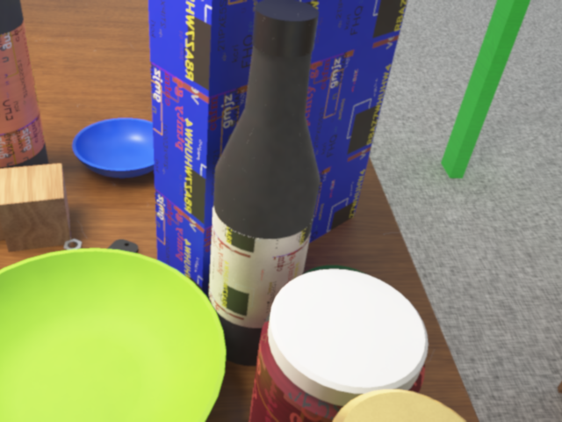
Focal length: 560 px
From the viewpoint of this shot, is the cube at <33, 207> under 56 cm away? yep
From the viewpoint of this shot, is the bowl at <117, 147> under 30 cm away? nope
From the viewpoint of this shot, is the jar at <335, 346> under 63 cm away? yep
